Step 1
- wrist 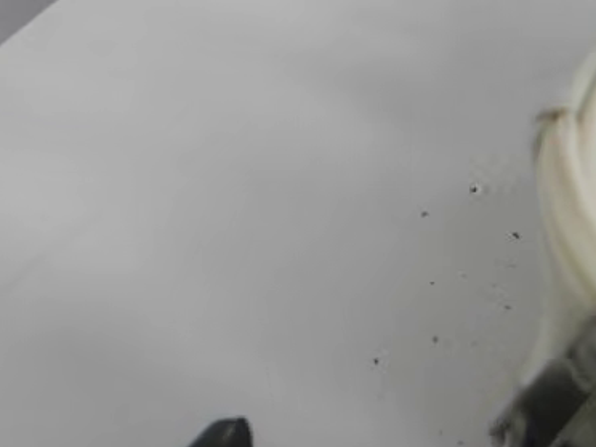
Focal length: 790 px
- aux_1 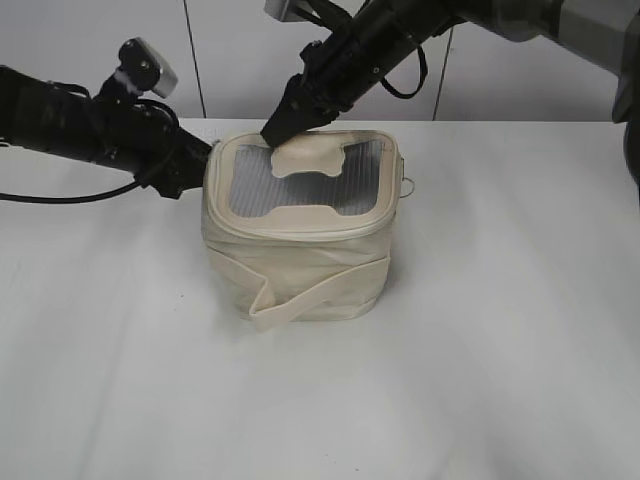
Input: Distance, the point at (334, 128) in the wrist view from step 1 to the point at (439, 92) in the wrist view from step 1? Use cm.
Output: 4.2
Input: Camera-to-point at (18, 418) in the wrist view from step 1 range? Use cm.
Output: 23.9
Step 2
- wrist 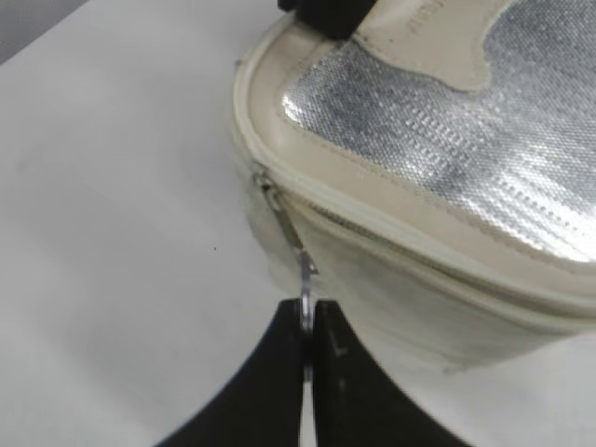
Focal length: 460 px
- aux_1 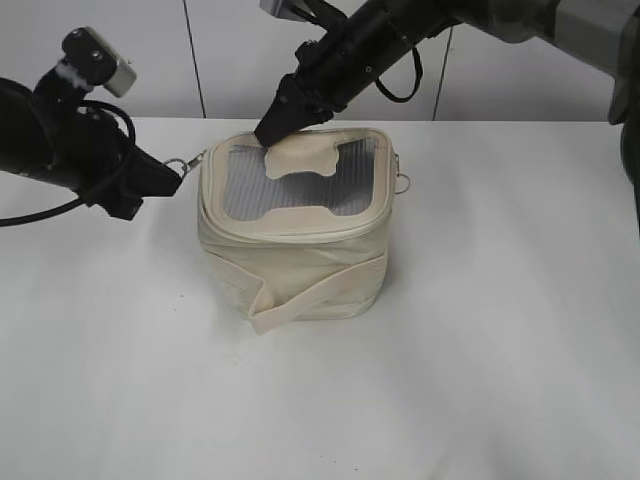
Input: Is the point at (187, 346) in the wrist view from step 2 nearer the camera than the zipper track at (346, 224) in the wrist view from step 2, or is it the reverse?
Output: zipper track at (346, 224) in the wrist view from step 2
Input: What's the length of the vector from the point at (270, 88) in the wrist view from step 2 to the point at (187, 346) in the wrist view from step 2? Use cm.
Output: 15.6
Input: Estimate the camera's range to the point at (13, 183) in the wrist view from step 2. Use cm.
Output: 30.1
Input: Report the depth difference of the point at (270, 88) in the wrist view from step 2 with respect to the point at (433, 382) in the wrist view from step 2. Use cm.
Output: -8.5
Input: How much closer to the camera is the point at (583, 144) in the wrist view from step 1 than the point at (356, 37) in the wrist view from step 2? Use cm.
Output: 6.7
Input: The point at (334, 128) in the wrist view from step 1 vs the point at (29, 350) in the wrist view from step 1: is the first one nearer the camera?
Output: No
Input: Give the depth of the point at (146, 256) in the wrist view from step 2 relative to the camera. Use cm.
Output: 27.2
